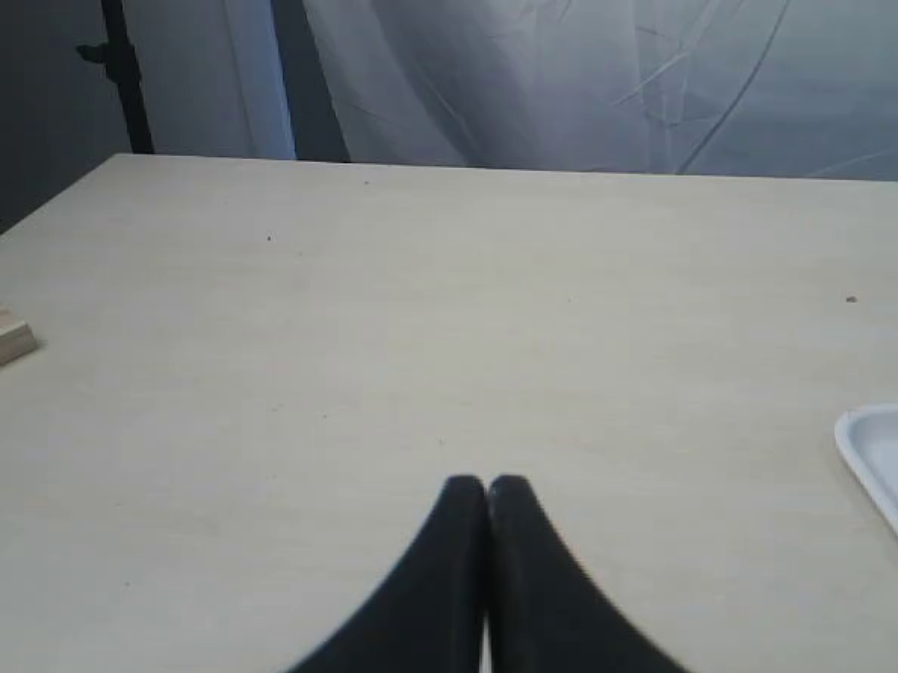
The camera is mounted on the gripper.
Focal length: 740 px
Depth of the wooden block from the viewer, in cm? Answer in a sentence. By my estimate, the wooden block is 41.7cm from the camera.
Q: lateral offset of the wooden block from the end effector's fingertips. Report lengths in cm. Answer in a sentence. The left/right displacement of the wooden block relative to the tool tip is 25.7cm left.
